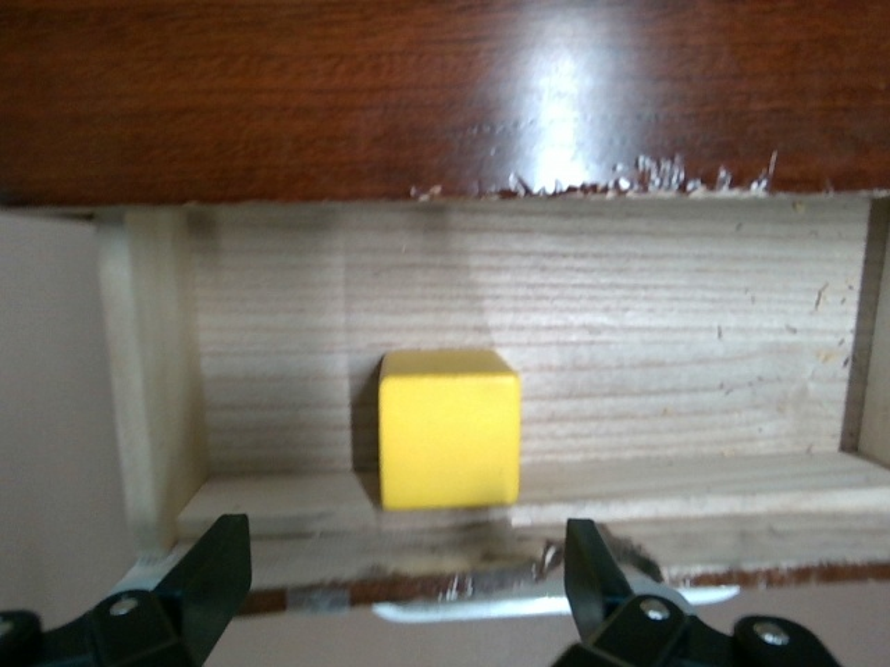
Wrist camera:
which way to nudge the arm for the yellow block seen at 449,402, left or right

right

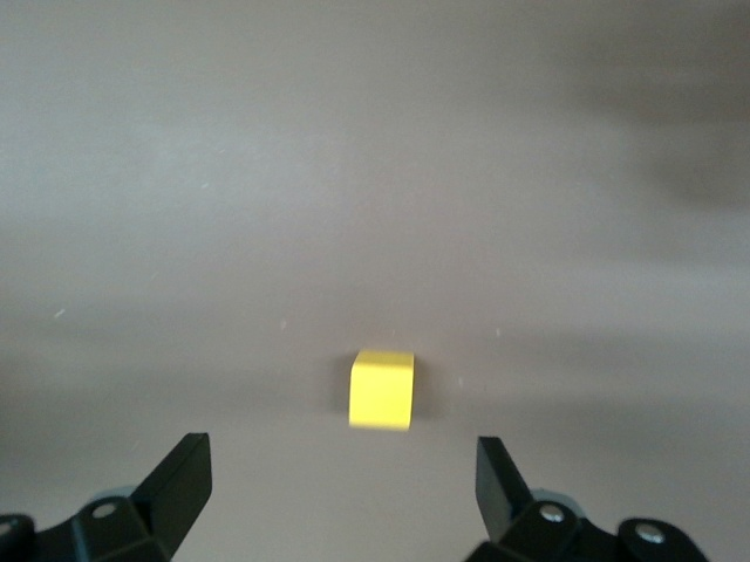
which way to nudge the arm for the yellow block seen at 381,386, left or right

right

